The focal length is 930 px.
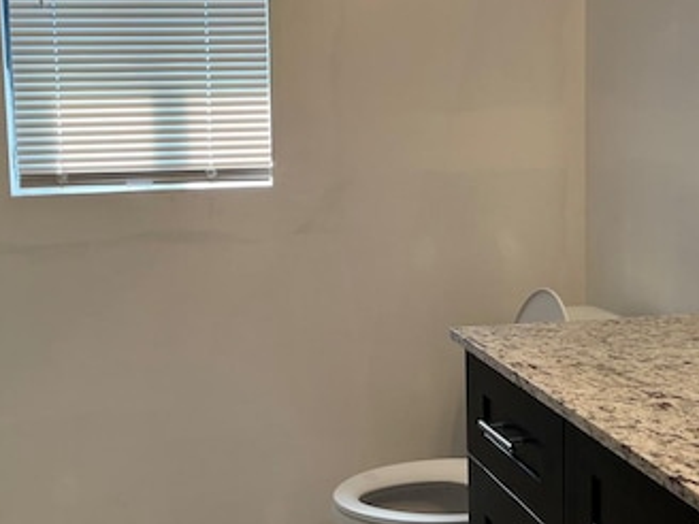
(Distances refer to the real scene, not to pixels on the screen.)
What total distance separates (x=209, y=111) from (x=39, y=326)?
0.72 metres

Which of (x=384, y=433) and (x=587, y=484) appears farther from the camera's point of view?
(x=384, y=433)

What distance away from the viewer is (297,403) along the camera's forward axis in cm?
260

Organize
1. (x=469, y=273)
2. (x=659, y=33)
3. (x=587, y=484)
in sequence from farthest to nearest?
(x=469, y=273) → (x=659, y=33) → (x=587, y=484)

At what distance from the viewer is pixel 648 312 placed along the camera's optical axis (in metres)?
2.40

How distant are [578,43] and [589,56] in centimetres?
5

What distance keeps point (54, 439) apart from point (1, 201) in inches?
25.5

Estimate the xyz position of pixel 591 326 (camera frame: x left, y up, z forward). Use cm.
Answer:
(-45, -12, 182)

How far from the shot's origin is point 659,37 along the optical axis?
225 cm

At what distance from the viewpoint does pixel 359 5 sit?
244 cm

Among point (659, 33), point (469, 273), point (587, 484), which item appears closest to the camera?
point (587, 484)

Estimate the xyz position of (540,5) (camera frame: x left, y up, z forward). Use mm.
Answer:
(-526, 711, 2560)

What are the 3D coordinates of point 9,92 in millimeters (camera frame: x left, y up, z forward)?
(866, 430, 2277)

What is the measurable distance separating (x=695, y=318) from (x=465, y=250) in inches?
33.7

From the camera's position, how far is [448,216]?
8.56ft

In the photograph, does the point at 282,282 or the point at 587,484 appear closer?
the point at 587,484

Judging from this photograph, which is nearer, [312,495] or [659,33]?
[659,33]

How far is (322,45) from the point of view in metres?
2.43

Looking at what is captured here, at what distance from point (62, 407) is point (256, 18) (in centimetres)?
115

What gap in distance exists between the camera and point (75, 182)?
2.37 metres

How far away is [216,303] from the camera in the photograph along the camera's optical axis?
8.20ft

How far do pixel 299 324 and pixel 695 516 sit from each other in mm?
1536

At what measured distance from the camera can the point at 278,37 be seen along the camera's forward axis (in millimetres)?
2400
